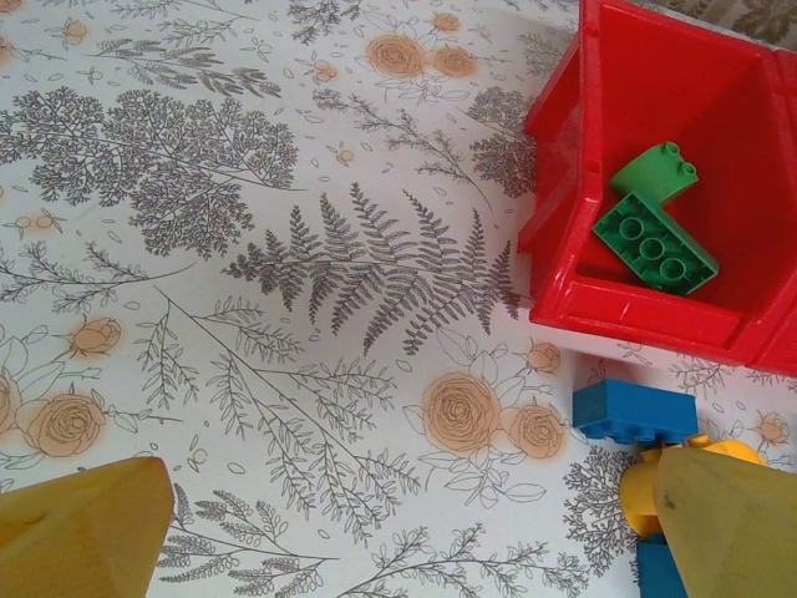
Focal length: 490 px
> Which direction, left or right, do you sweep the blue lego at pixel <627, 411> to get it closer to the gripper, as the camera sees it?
left
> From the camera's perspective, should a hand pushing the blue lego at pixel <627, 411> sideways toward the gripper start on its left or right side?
right
